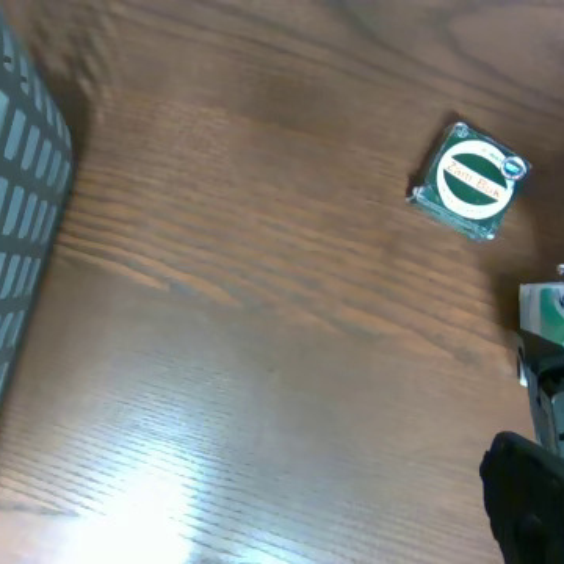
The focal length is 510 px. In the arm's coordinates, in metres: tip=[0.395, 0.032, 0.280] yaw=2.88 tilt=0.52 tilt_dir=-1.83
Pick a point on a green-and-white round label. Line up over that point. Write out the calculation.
Green-and-white round label: pixel (477, 169)
Going straight down, the gripper lands at: (231, 353)
Gap right in the picture ≈ 0.174 m
Gap up in the picture ≈ 0.132 m
Picture right, in the arm's axes = (cos(yaw), sin(yaw)) = (cos(2.88), sin(2.88)) = (-0.966, 0.259)
Picture up, in the arm's axes = (-sin(yaw), cos(yaw)) = (-0.259, -0.966)
Move = gap right × picture right + gap up × picture up = 0.174 × (-0.966, 0.259) + 0.132 × (-0.259, -0.966) = (-0.202, -0.082) m
Target = tip + move = (0.395, 0.032) + (-0.202, -0.082) = (0.193, -0.050) m
Distance to move = √((-0.202)² + (-0.082)²) = 0.218 m
Lined up before moving (within 0.02 m)? 0.218 ≥ 0.02, so no
